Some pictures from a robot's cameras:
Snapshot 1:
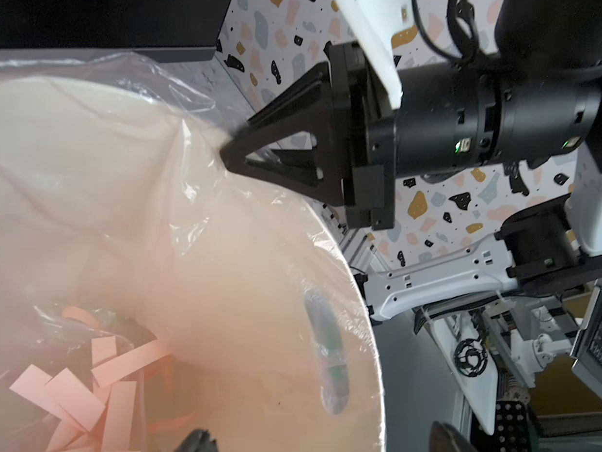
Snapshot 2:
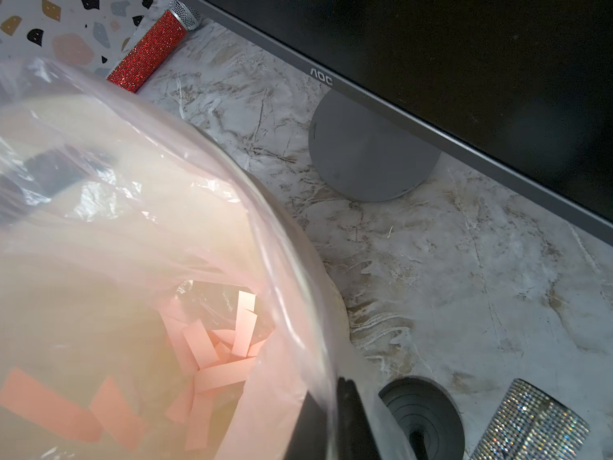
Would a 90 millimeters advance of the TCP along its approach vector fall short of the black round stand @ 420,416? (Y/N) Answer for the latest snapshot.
Y
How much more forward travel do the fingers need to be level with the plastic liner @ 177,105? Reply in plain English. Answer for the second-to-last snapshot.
Estimated 118 millimeters.
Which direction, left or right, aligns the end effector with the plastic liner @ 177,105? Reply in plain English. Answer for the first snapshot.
Left, I think.
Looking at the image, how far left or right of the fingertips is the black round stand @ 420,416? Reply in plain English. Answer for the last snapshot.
Estimate: 106 millimeters right.
